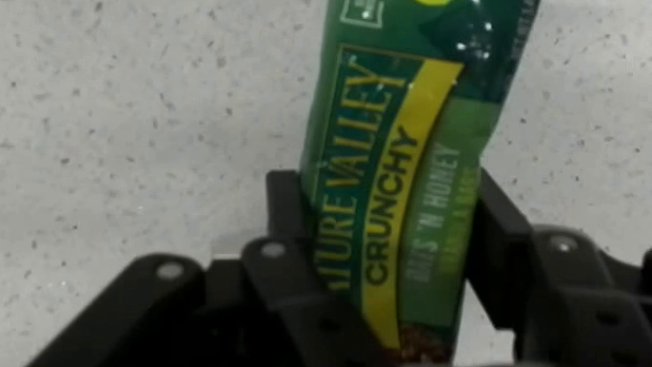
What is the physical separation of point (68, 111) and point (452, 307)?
13.3 cm

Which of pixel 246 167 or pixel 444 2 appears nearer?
pixel 444 2

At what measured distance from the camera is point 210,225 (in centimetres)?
23.9

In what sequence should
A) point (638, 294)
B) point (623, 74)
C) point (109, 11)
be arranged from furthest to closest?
point (623, 74) → point (109, 11) → point (638, 294)

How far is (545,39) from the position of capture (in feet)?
0.798

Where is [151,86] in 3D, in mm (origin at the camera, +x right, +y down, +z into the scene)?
(-56, -31, 217)

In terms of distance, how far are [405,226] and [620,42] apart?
0.479ft

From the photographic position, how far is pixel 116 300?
11.0 cm

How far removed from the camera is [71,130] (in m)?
0.216

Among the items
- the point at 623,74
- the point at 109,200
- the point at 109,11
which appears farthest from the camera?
the point at 623,74

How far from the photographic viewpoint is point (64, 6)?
0.201 metres

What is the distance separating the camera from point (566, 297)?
108 mm

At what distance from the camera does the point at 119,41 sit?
8.23 inches

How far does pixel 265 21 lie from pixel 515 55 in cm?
10.0

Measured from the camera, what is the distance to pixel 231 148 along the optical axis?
23.1 centimetres

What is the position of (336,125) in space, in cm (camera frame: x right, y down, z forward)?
(0.2, -1.2, 14.3)

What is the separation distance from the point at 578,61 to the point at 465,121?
0.127 meters

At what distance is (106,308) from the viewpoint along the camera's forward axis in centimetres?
10.8

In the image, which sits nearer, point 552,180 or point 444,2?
point 444,2

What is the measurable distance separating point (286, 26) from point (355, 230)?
0.317 ft

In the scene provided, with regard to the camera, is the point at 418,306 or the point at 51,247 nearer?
the point at 418,306

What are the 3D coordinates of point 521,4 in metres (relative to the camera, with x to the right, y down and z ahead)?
(0.037, -0.034, 0.135)

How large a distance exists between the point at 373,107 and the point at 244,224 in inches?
4.44
